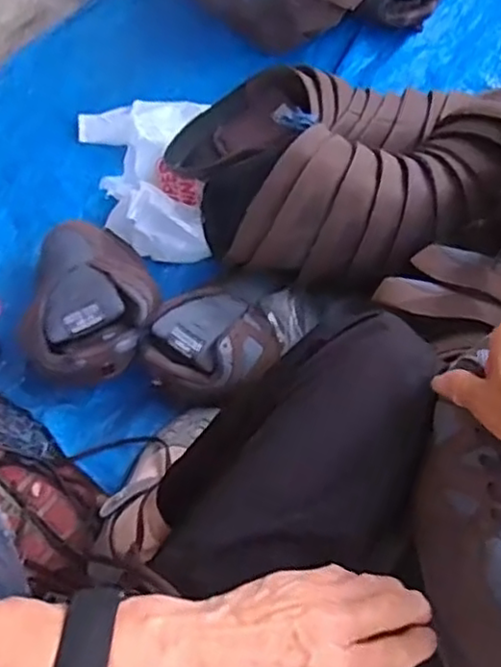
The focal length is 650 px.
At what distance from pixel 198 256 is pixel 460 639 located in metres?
0.620

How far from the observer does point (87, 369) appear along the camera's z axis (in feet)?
2.508

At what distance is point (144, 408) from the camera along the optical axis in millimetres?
844

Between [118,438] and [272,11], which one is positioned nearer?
[118,438]

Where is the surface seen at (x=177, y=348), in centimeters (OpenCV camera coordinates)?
(-8.0, 1.7, 74.4)

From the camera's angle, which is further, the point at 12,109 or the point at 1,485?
the point at 12,109

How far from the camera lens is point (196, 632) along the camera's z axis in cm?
31.0

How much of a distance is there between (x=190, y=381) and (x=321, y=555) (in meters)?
0.371

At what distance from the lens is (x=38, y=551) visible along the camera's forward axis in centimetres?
77.2

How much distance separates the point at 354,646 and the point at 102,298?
0.528 metres

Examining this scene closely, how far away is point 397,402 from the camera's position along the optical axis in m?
0.422

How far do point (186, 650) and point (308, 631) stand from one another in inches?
2.28

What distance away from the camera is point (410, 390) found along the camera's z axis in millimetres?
424

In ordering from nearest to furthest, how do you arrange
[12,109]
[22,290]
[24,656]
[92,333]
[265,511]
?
1. [24,656]
2. [265,511]
3. [92,333]
4. [22,290]
5. [12,109]

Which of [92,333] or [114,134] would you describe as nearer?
[92,333]

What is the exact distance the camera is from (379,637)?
330 millimetres

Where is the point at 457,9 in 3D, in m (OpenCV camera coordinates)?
(0.353, -0.555, 1.069)

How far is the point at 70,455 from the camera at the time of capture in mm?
796

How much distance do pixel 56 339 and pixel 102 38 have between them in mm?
620

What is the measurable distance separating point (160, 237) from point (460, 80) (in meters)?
0.542

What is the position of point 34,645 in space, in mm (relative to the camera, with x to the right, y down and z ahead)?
(-92, 134, 294)

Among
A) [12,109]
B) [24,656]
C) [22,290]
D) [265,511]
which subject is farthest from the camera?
[12,109]

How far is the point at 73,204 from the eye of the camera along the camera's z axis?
3.225 ft
